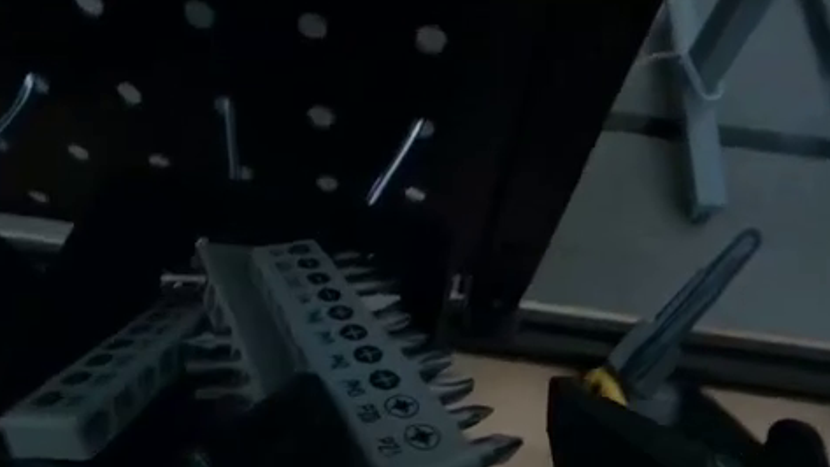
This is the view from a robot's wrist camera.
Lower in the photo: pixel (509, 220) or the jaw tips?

The jaw tips.

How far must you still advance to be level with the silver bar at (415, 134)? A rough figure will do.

9 cm.

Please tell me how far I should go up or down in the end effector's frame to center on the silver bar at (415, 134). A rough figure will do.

4 cm up.

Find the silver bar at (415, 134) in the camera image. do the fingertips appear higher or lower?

Lower.

